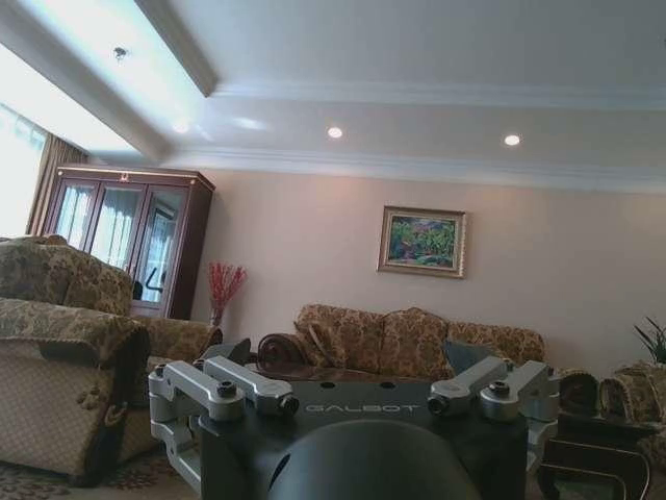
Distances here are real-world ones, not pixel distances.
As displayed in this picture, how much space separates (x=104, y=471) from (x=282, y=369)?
0.832 meters

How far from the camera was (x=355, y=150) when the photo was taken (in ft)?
13.219

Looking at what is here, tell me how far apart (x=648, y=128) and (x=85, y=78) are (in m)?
4.415

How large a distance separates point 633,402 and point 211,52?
137.66 inches

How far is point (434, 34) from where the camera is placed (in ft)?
8.369

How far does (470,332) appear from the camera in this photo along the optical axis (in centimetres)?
331.7

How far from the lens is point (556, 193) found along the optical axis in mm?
3768

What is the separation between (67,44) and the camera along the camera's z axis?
292.5 centimetres

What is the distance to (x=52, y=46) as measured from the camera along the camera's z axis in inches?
115.90

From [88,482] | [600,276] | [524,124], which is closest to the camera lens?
[88,482]

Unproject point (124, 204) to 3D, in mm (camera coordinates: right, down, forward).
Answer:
(-1982, -467, 3952)

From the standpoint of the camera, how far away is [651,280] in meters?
3.478

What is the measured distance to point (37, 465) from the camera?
1565mm

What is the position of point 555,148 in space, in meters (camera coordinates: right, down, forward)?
(1.967, -0.902, 3.498)

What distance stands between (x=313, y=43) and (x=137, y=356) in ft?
7.403

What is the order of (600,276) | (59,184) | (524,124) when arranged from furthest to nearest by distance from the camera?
1. (59,184)
2. (600,276)
3. (524,124)

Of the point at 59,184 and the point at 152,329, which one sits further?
the point at 59,184

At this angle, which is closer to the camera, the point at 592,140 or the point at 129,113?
the point at 592,140

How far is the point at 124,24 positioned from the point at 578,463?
11.170 feet

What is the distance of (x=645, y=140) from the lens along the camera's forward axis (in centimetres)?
320.5

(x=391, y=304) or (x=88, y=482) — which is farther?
(x=391, y=304)

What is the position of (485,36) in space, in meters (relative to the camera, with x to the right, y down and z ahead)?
(0.983, -1.345, 2.519)

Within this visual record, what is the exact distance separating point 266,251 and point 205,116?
1.379 metres
